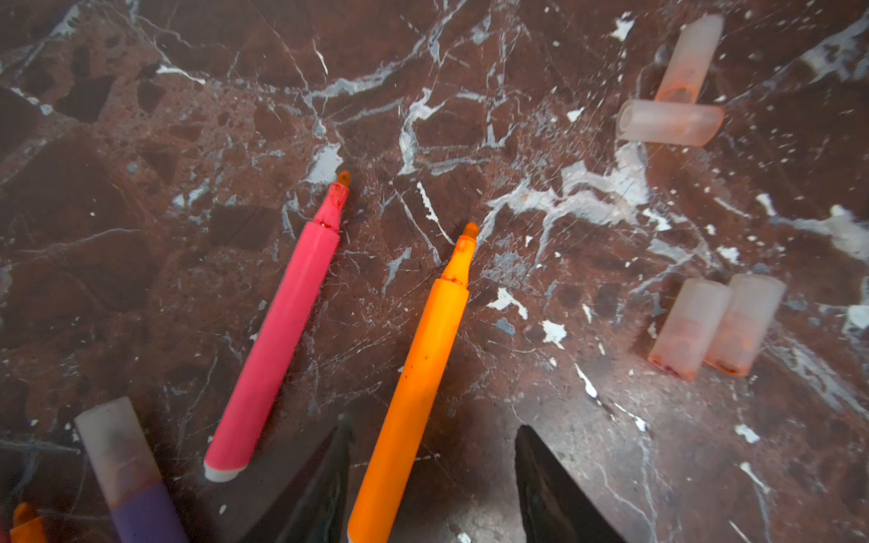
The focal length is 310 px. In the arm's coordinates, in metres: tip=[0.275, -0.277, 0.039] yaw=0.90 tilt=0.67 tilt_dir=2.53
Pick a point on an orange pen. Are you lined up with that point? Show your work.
Orange pen: at (413, 376)
Where the gripper would land, going straight down: (434, 419)
Error right in the image ≈ -0.007 m
Error up in the image ≈ 0.017 m
Image right, in the arm's axes = (cos(yaw), sin(yaw)) = (cos(0.90), sin(0.90)) = (0.622, 0.783)
Image up, in the arm's axes = (-sin(yaw), cos(yaw)) = (-0.783, 0.622)
Move = error right × image right + error up × image up = -0.007 × (0.622, 0.783) + 0.017 × (-0.783, 0.622) = (-0.018, 0.005) m
New position = tip + move = (0.275, -0.277) + (-0.018, 0.005) = (0.257, -0.272) m
Distance to move = √((-0.018)² + 0.005²) = 0.019 m
Lined up (within 0.02 m)? 0.019 < 0.02, so yes
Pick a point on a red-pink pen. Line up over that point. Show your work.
Red-pink pen: at (277, 338)
Where the gripper would land, going straight down: (434, 419)
Error right in the image ≈ -0.061 m
Error up in the image ≈ 0.031 m
Image right, in the arm's axes = (cos(yaw), sin(yaw)) = (cos(0.90), sin(0.90)) = (0.622, 0.783)
Image up, in the arm's axes = (-sin(yaw), cos(yaw)) = (-0.783, 0.622)
Move = error right × image right + error up × image up = -0.061 × (0.622, 0.783) + 0.031 × (-0.783, 0.622) = (-0.062, -0.028) m
New position = tip + move = (0.275, -0.277) + (-0.062, -0.028) = (0.213, -0.305) m
Distance to move = √((-0.062)² + (-0.028)²) = 0.068 m
Already lined up (within 0.02 m)? 0.068 ≥ 0.02, so no
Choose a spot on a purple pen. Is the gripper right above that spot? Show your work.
Purple pen: at (140, 512)
Where the gripper would land, going straight down: (434, 419)
Error right in the image ≈ -0.110 m
Error up in the image ≈ -0.029 m
Image right, in the arm's axes = (cos(yaw), sin(yaw)) = (cos(0.90), sin(0.90)) = (0.622, 0.783)
Image up, in the arm's axes = (-sin(yaw), cos(yaw)) = (-0.783, 0.622)
Move = error right × image right + error up × image up = -0.110 × (0.622, 0.783) + (-0.029) × (-0.783, 0.622) = (-0.046, -0.104) m
New position = tip + move = (0.275, -0.277) + (-0.046, -0.104) = (0.229, -0.381) m
Distance to move = √((-0.046)² + (-0.104)²) = 0.114 m
Lined up (within 0.02 m)? 0.114 ≥ 0.02, so no
